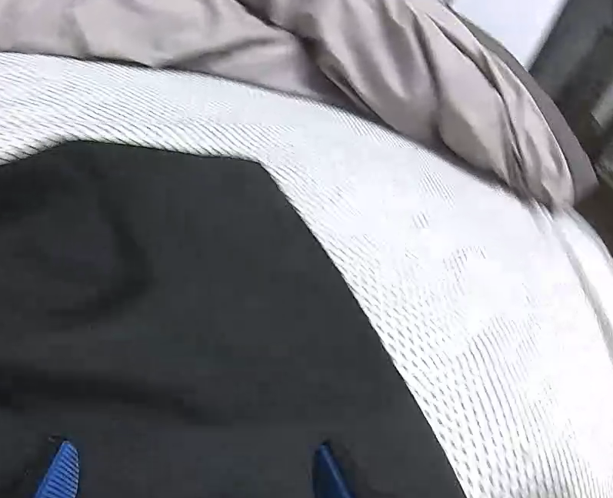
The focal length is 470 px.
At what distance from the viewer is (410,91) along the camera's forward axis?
0.672 meters

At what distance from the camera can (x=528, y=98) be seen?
2.474 feet

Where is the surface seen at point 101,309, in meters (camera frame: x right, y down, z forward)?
(-0.086, 0.025, 0.188)

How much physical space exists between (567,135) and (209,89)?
0.686m

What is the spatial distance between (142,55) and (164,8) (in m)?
0.074

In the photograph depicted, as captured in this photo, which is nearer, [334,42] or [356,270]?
[356,270]

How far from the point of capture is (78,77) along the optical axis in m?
0.425

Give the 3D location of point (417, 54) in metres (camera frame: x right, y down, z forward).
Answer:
(0.175, -0.289, 0.658)

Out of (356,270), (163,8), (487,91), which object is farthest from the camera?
(487,91)

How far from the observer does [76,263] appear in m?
0.201

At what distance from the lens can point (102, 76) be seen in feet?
1.456

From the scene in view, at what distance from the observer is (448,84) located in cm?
67.2

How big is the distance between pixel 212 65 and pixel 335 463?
20.89 inches

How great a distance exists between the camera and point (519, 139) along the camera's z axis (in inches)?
29.18

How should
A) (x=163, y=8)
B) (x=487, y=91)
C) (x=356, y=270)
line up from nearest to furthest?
(x=356, y=270)
(x=163, y=8)
(x=487, y=91)

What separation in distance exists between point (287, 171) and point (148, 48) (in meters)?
0.224

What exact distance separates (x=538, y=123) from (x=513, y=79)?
0.087 metres

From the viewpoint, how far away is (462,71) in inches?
27.16

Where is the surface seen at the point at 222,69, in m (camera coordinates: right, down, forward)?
(-0.092, -0.222, 0.553)

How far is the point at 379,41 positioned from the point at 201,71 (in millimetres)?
270

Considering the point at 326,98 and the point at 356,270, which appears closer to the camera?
the point at 356,270

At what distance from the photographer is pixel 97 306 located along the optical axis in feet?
0.615
